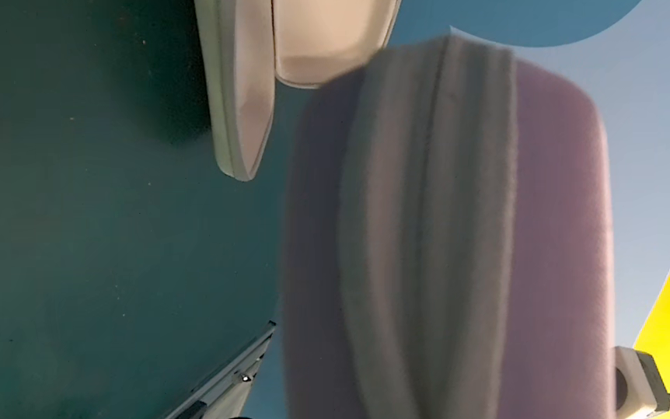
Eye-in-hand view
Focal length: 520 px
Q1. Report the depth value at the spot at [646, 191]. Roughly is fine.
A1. 627 mm.

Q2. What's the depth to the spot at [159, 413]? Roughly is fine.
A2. 519 mm.

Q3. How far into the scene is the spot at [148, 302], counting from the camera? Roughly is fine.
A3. 387 mm.

